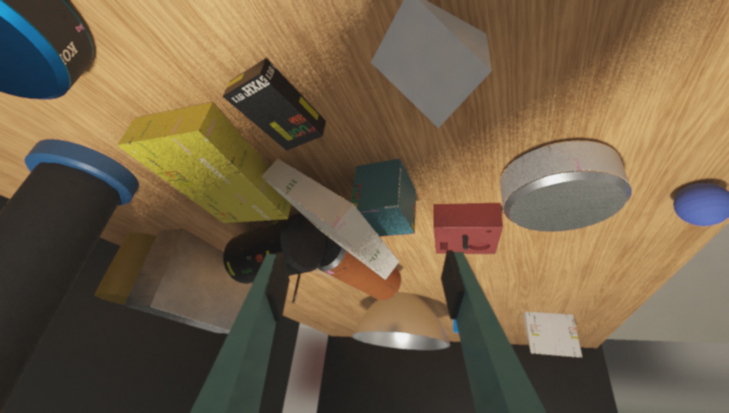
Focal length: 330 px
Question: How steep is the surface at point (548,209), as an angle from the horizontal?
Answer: roughly 0 degrees

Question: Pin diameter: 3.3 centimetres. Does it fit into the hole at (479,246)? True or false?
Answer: false

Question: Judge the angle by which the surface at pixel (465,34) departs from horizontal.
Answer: roughly 90 degrees

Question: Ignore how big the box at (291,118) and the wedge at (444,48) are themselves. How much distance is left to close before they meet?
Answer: roughly 5.5 centimetres

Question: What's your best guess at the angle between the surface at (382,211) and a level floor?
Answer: roughly 2 degrees

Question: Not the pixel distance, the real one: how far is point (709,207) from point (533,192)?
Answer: roughly 13.5 centimetres

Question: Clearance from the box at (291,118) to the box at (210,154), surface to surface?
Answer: roughly 2.8 centimetres

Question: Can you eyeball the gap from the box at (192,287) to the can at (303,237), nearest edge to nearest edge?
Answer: roughly 7.9 centimetres

